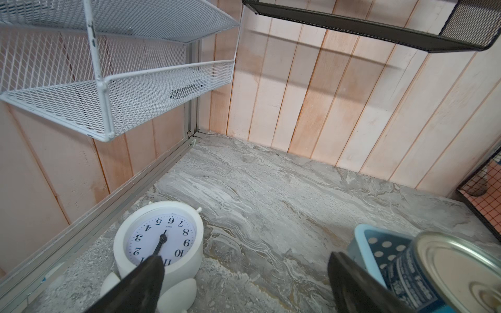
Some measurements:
The end effector reaches the blue-labelled soup can seen at (442, 275) with its fingertips after moving 13.7 cm right, 3.5 cm down and 1.2 cm forward.
The distance from the fingertips to the white clock seen at (171, 218) is 14.7 cm.
